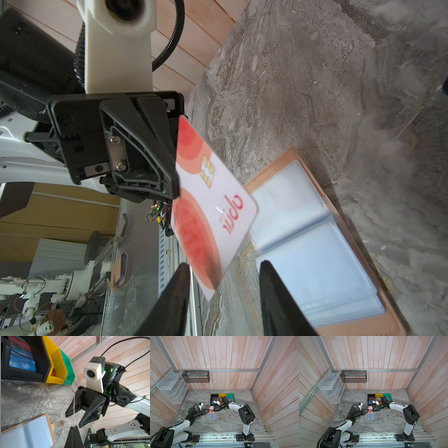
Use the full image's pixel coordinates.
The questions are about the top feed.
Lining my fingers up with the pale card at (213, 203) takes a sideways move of three millimetres to the left.
